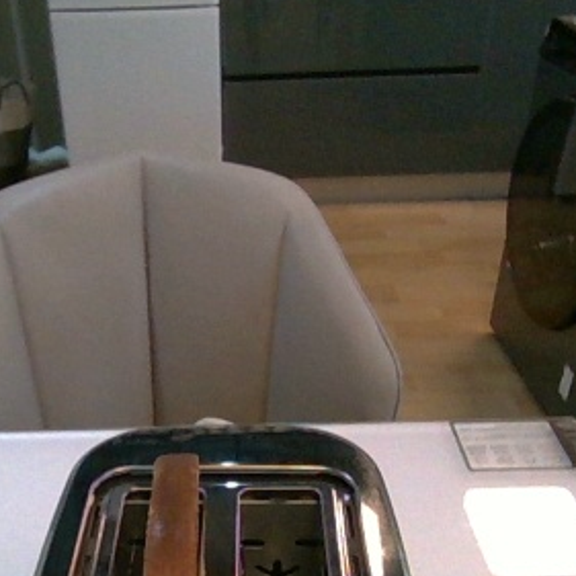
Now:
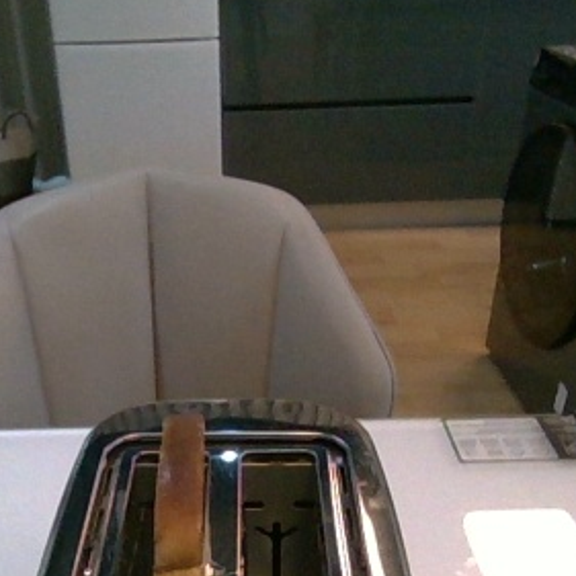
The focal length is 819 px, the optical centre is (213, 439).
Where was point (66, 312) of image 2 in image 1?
[58, 305]
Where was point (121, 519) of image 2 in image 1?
[109, 569]
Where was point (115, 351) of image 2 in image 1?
[110, 345]
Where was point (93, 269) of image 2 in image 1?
[86, 260]
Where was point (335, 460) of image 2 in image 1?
[340, 497]
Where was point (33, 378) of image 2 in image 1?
[24, 374]
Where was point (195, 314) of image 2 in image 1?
[193, 307]
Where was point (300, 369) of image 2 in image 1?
[301, 366]
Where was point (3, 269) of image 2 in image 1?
out of view
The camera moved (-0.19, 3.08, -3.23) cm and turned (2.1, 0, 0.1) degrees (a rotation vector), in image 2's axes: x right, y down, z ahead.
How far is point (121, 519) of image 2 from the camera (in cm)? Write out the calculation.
In image 1: (109, 569)
Lens distortion: small
Without the rotation = (109, 569) rotated by (-2.1, 0, -0.1) degrees = (109, 600)
Parallax in y = 600 - 519 = 81 px
Pixels from centre = 600 - 439 = 161 px
Depth = (focal length * move down - pixels from centre * move ahead) / parallax = (819 * 3.08 - 161 * (-3.23)) / 81 = (2522.52 - (-520.03)) / 81 = 3042.55 / 81 = 37.6 cm
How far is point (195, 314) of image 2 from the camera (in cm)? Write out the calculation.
In image 1: (193, 307)
Lens distortion: small
Without the rotation = (193, 307) rotated by (-2.1, 0, -0.1) degrees = (193, 338)
Parallax in y = 338 - 314 = 24 px
Pixels from centre = 338 - 439 = -101 px
Depth = (focal length * move down - pixels from centre * move ahead) / parallax = (819 * 3.08 - (-101) * (-3.23)) / 24 = (2522.52 - 326.23) / 24 = 2196.29 / 24 = 91.5 cm
